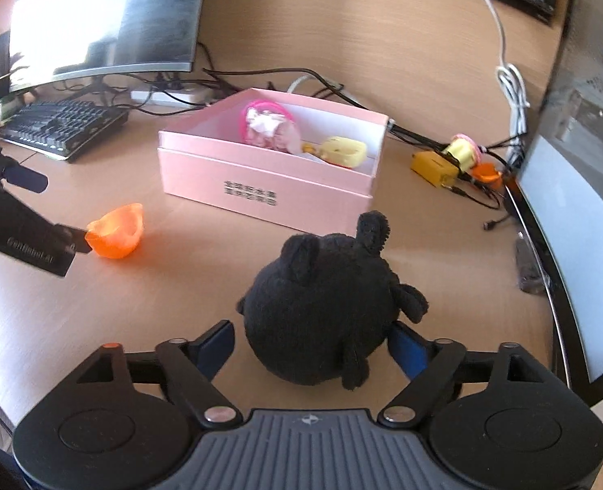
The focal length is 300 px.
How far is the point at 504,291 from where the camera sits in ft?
0.79

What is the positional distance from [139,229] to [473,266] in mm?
300

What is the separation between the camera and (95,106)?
1.258ft

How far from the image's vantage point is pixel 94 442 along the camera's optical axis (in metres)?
0.04

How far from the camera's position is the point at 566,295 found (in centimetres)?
18.9

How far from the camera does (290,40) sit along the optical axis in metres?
0.44

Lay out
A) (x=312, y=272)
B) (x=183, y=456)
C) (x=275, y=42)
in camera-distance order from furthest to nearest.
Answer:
(x=275, y=42) > (x=312, y=272) > (x=183, y=456)

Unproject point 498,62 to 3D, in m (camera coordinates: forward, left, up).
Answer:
(0.330, -0.298, 0.284)

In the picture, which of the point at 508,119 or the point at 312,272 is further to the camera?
the point at 508,119

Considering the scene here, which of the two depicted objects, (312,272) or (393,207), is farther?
(393,207)

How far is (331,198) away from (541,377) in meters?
0.20

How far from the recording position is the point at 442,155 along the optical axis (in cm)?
38.2

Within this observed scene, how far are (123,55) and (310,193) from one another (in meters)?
0.48

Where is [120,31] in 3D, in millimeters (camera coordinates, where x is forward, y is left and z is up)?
(376, 333, 392)

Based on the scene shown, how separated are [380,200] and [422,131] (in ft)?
0.72

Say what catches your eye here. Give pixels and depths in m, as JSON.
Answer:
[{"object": "wooden desk", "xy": [207, 288], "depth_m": 0.208}, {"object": "black plush toy", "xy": [321, 304], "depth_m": 0.111}, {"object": "yellow block", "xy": [433, 168], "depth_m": 0.365}, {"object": "yellow toy", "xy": [344, 151], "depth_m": 0.346}, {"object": "cup", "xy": [116, 231], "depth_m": 0.199}, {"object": "pink box", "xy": [264, 182], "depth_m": 0.243}]

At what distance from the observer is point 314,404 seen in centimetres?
15.5

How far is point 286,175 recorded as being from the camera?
0.773 ft
